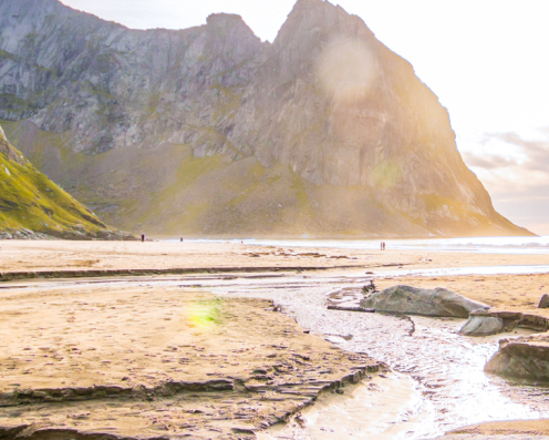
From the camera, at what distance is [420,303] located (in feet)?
68.0

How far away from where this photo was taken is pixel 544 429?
7345mm

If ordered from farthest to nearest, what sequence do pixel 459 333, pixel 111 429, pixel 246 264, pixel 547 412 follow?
1. pixel 246 264
2. pixel 459 333
3. pixel 547 412
4. pixel 111 429

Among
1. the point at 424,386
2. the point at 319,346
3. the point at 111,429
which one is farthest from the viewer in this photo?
the point at 319,346

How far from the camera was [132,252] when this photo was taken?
2553 inches

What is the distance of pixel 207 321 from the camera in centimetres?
1664

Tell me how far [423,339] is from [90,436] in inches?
434

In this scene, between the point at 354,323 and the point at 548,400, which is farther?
the point at 354,323

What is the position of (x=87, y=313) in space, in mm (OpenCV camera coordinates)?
(-6564, 3282, 18247)

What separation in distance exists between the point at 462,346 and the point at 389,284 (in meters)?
17.2

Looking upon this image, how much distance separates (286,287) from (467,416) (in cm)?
2135

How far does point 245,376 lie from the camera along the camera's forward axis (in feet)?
34.7

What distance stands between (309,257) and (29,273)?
3434cm

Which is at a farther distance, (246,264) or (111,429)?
(246,264)

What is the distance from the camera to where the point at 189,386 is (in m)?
9.85

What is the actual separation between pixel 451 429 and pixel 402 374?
3661mm

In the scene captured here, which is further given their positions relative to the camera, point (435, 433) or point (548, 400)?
point (548, 400)

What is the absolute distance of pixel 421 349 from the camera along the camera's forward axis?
1481 cm

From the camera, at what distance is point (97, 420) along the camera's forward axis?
8.10 meters

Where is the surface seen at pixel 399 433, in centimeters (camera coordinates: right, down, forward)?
(187, 331, 858)

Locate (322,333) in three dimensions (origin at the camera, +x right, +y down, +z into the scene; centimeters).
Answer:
(138, 348, 1670)

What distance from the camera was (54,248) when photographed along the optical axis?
217 feet

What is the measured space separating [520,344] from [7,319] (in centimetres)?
1454
